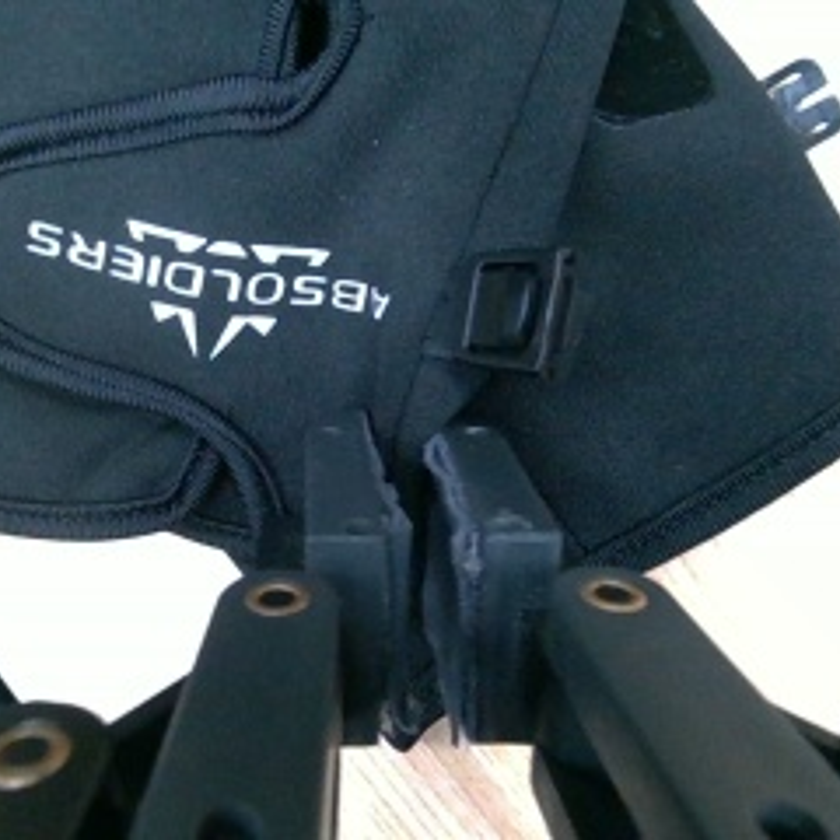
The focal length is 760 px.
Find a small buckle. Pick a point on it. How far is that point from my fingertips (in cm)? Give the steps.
Where the fingertips would meet: at (390, 478), depth ≈ 11.2 cm
Small buckle: at (519, 299), depth ≈ 8.0 cm
Ahead = object depth - fingertip depth = 8.0 - 11.2 = -3.2 cm
Right of the fingertips ≈ 1.1 cm
Down from the fingertips ≈ -2.1 cm
Total distance = √(ahead² + right² + down²) = √((-3.2)² + 1.1² + (-2.1)²) = 4.0 cm
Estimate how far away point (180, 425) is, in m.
0.089
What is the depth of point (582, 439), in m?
0.088
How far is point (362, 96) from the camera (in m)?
0.080
